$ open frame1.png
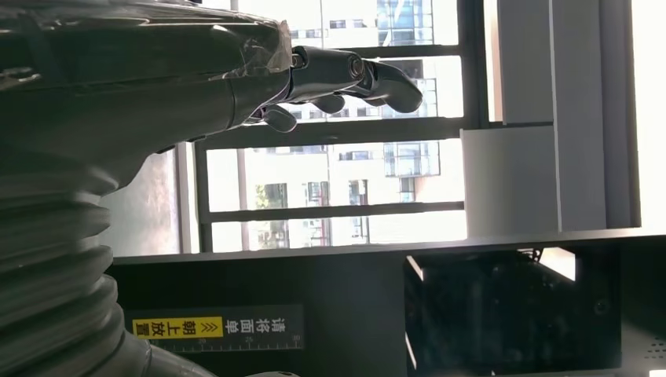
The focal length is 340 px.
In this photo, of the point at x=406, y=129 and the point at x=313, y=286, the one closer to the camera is the point at x=313, y=286.
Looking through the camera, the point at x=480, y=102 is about 194 centimetres away.
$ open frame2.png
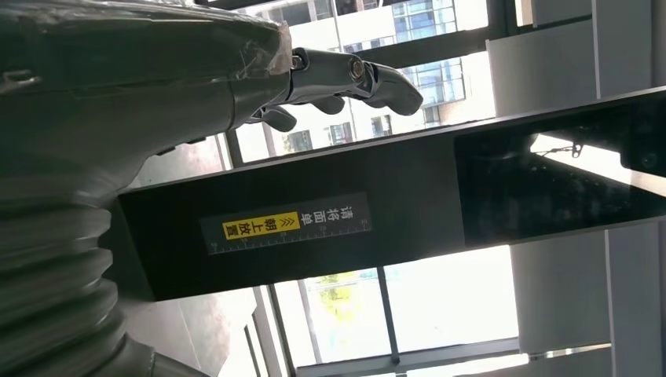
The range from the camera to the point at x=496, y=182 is 34 centimetres.
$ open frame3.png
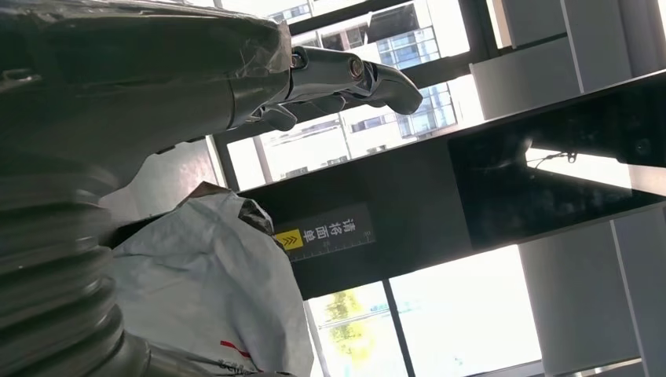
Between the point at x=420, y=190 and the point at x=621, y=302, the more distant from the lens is the point at x=621, y=302.
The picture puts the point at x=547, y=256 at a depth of 179 centimetres.
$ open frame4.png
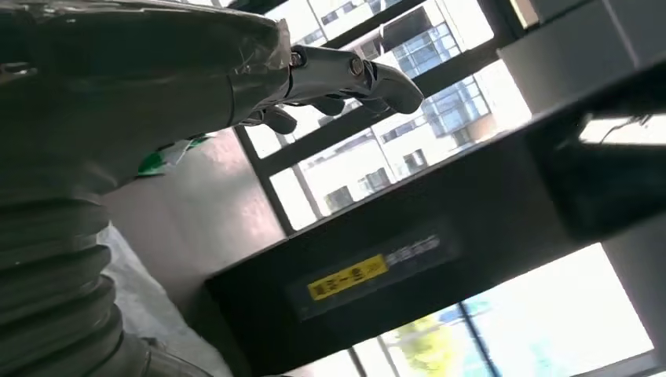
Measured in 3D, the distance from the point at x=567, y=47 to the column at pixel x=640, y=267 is 112 centimetres.
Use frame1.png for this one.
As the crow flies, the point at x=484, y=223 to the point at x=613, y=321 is 163 centimetres.
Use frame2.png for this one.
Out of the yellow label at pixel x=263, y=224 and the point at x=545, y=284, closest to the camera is the yellow label at pixel x=263, y=224.
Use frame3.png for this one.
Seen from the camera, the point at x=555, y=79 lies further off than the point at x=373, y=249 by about 142 centimetres.
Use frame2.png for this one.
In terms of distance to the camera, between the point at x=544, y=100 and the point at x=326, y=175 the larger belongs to the point at x=544, y=100.
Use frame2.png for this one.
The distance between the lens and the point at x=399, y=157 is 34 centimetres.
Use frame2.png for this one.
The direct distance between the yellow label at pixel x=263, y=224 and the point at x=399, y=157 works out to 16 centimetres.
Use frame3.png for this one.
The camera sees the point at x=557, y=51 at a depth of 176 centimetres.
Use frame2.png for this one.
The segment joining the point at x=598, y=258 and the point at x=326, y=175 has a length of 210 centimetres.
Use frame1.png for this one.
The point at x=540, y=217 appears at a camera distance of 182 centimetres.
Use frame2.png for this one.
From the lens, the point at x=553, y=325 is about 191 centimetres away.
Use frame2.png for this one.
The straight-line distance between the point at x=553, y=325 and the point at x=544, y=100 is 126 centimetres.
